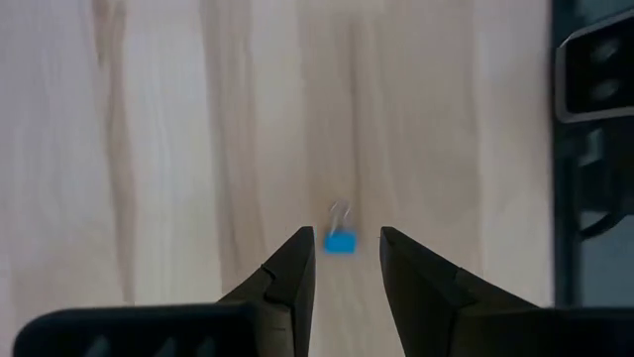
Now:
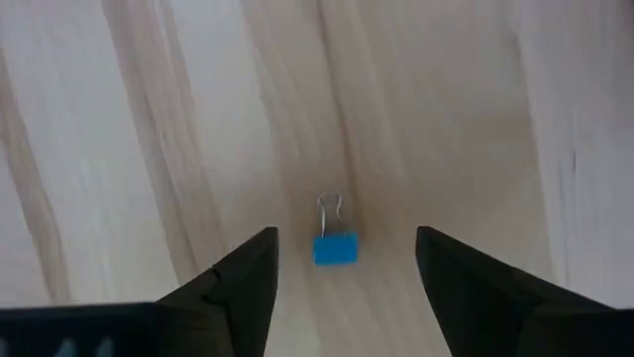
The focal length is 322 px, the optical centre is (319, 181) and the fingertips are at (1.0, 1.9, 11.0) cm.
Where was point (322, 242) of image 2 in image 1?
[332, 239]
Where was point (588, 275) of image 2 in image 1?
[502, 264]
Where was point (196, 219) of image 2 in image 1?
[242, 213]
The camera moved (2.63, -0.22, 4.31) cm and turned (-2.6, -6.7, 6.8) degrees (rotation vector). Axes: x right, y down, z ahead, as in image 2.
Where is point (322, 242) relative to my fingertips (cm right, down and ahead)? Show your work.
Same point in image 1: (332, 239)
Lens distortion: small
With the camera's turn undone = (332, 239) rotated by (2.6, 6.7, -6.8) degrees = (376, 220)
Parallax in x = 376 − 322 = 54 px
Pixels from centre = 376 − 319 = 57 px
Depth = (focal length × move right − pixels from centre × move ahead) / parallax = (322 × 2.63 − 57 × 4.31) / 54 = (846.86 − 245.67) / 54 = 601.19 / 54 = 11.1 cm
Right of the camera = (x − centre x) × depth / focal length = (322 − 319) × 11.1 / 322 = 0.1 cm
Down from the camera = (y − centre y) × depth / focal length = (242 − 181) × 11.1 / 322 = 2.1 cm
Offset = (right, down, depth) − fingertips = (0.1, 2.1, 11.1) − (1.0, 1.9, 11.0) = (-0.9, 0.2, 0.1) cm
Between the fingers? yes
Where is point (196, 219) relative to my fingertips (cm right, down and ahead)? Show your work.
Same point in image 1: (242, 213)
Lens distortion: small
With the camera's turn undone = (242, 213) rotated by (2.6, 6.7, -6.8) degrees = (284, 204)
Parallax in x = 284 − 196 = 88 px
Pixels from centre = 284 − 319 = -35 px
Depth = (focal length × move right − pixels from centre × move ahead) / parallax = (322 × 2.63 − (-35) × 4.31) / 88 = (846.86 − (-150.85)) / 88 = 997.71 / 88 = 11.3 cm
Right of the camera = (x − centre x) × depth / focal length = (196 − 319) × 11.3 / 322 = -4.3 cm
Down from the camera = (y − centre y) × depth / focal length = (219 − 181) × 11.3 / 322 = 1.3 cm
Offset = (right, down, depth) − fingertips = (-4.3, 1.3, 11.3) − (1.0, 1.9, 11.0) = (-5.3, -0.6, 0.3) cm
Between the fingers? no
